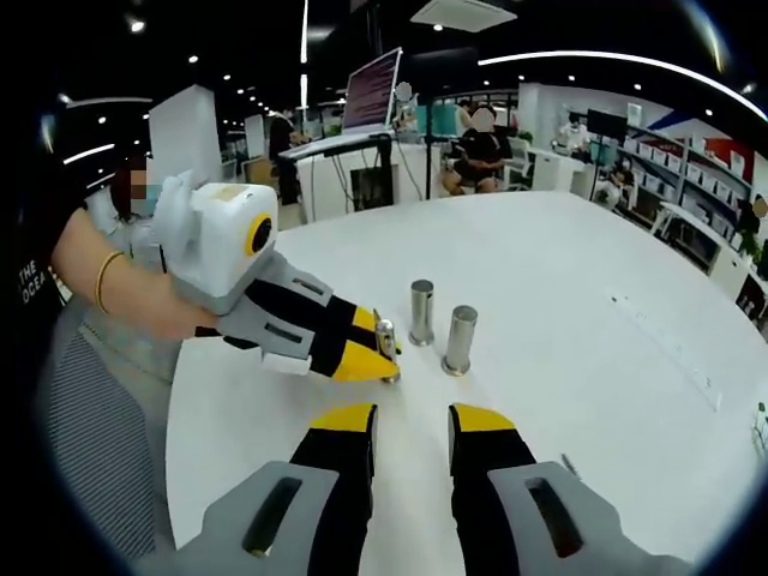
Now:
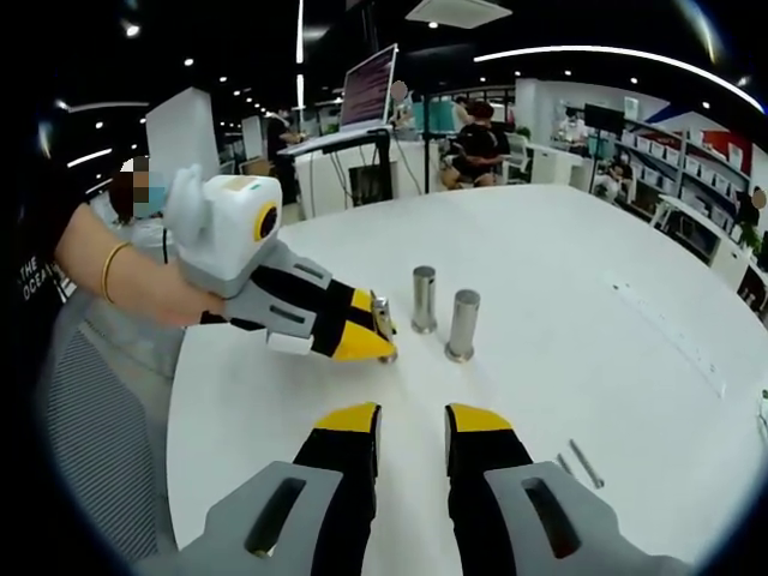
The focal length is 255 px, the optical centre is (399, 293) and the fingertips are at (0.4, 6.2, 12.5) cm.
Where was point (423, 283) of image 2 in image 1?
[421, 298]
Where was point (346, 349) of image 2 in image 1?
[347, 370]
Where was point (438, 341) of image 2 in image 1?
[435, 354]
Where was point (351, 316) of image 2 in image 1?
[352, 335]
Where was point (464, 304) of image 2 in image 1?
[461, 320]
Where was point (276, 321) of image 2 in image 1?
[272, 339]
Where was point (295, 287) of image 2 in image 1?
[293, 304]
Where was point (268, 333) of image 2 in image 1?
[263, 352]
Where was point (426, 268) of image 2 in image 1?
[425, 282]
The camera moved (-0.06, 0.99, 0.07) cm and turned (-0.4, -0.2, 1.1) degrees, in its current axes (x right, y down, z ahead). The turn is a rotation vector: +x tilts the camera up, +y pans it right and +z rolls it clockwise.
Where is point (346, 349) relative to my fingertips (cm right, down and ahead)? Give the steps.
In image 1: (347, 370)
Lens distortion: too large to triangulate
Depth by eye ≈ 17.1 cm
Right of the camera ≈ -3.7 cm
Down from the camera ≈ 3.9 cm
From the fingertips = (right, down, depth) - fingertips = (-3.7, 3.9, 17.1) - (0.4, 6.2, 12.5) = (-4.1, -2.3, 4.6) cm
Would closing now pinch that exact spot? no
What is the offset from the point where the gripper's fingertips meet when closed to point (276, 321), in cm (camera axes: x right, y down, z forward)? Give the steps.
In image 1: (272, 339)
Lens distortion: too large to triangulate
Depth by eye ≈ 15.2 cm
Right of the camera ≈ -8.0 cm
Down from the camera ≈ 1.8 cm
From the fingertips = (right, down, depth) - fingertips = (-8.0, 1.8, 15.2) - (0.4, 6.2, 12.5) = (-8.4, -4.4, 2.7) cm
Would closing now pinch that exact spot? no
